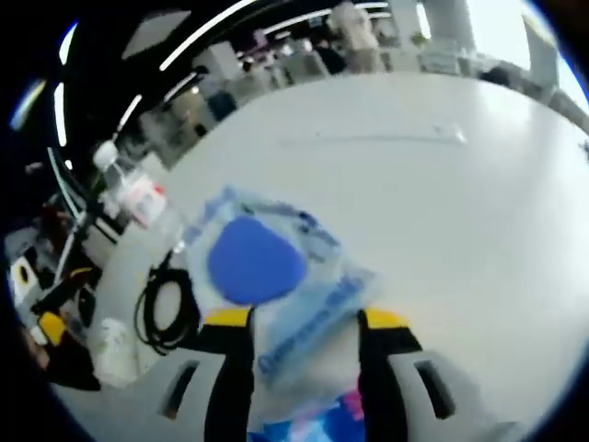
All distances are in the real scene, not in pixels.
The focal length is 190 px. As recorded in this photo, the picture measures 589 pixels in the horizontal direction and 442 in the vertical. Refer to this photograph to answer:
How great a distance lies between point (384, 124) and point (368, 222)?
20.4 cm

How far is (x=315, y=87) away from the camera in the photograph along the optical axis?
0.598 m

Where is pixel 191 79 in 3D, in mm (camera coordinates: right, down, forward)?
(-2757, -3550, 3213)

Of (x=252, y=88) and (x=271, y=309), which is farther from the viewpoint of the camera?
(x=252, y=88)

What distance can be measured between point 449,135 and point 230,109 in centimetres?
332.5

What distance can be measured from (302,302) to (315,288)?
0.014 metres

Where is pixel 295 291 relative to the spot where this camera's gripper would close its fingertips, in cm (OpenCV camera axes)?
(-1.7, -0.6, 1.1)

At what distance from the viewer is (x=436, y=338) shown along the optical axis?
9.1 centimetres

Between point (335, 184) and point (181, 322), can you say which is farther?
point (335, 184)

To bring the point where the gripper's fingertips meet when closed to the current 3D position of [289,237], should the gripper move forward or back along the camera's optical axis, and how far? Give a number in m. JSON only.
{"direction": "forward", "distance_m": 0.046}

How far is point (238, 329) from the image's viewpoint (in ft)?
0.250

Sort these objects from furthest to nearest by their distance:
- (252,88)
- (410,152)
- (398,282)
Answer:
(252,88)
(410,152)
(398,282)

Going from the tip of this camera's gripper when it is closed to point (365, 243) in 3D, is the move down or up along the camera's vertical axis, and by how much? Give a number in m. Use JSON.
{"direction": "up", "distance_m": 0.039}

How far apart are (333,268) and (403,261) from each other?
0.055 m

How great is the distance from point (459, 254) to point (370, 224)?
85 mm

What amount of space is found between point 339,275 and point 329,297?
1.8cm

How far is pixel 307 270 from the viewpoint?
0.482ft

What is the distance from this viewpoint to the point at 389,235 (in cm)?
15.3

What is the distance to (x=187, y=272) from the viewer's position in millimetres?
188

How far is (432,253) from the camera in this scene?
12.9 centimetres

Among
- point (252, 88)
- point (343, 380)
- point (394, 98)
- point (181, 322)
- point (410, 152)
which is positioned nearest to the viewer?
point (343, 380)

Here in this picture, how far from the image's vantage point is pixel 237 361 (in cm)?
5.7

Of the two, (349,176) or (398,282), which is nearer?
(398,282)

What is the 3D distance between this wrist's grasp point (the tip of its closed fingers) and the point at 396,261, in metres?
0.066

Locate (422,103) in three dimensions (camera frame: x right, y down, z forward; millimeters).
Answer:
(249, -253, 297)

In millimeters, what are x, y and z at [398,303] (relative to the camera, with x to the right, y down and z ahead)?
(66, 55, 118)

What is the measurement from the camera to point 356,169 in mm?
218
